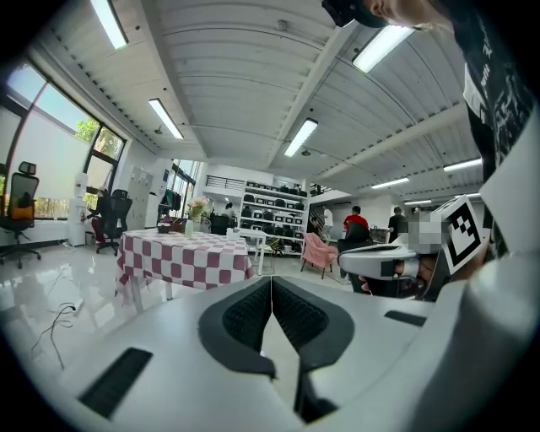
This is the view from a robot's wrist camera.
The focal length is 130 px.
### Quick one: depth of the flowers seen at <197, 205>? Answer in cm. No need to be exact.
85

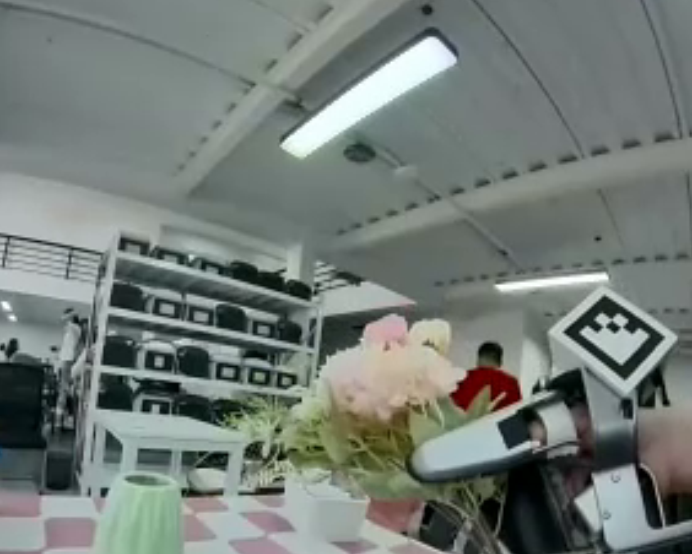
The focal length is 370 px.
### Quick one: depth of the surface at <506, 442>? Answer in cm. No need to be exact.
22

